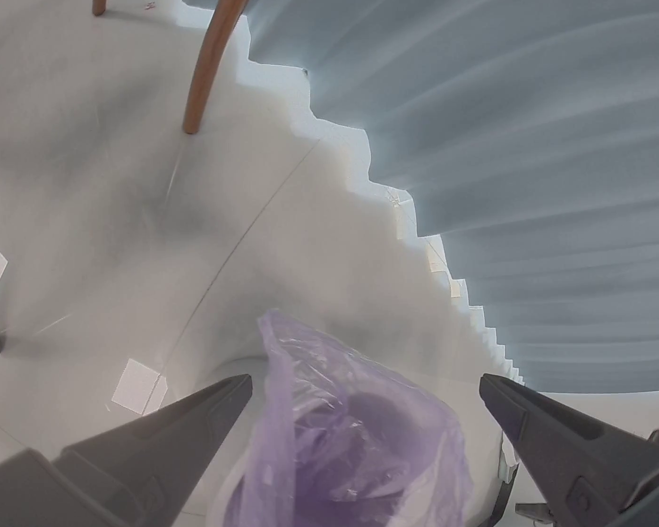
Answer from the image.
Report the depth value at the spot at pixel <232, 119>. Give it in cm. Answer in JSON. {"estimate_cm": 38.1}
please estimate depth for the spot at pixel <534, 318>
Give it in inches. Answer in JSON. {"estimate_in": 29.0}
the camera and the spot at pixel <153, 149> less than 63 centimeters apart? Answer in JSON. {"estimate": true}
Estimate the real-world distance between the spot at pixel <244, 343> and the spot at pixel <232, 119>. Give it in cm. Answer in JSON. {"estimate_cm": 37.4}
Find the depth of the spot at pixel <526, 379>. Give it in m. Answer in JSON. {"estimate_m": 1.256}
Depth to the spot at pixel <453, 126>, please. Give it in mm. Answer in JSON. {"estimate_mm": 359}
